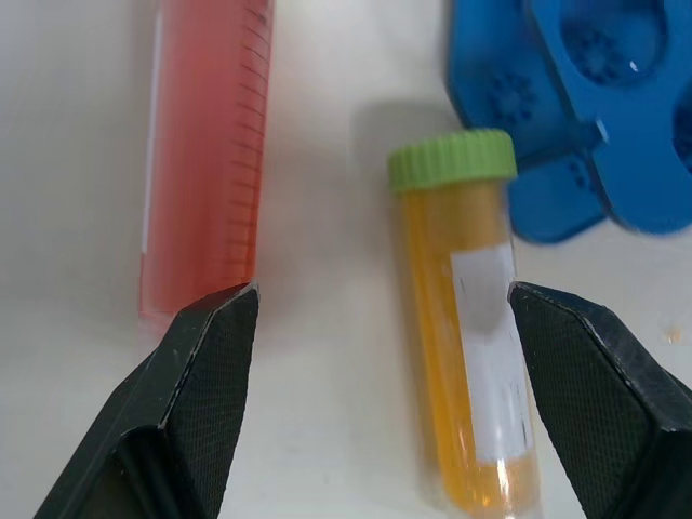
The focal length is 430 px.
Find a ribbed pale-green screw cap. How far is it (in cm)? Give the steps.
Location: (479, 154)
Edge pixels: (388, 167), (512, 152)
Apparent size = sqrt((512 - 388)**2 + (167 - 152)**2) = 125 px
Actual size ~ 3.4 cm
Distance from the camera = focal length * actual size / apparent size = 430 * 3.4 / 125 = 11.7 cm
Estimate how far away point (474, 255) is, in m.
0.116
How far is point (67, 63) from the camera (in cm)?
11.2
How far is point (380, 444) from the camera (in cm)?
13.2
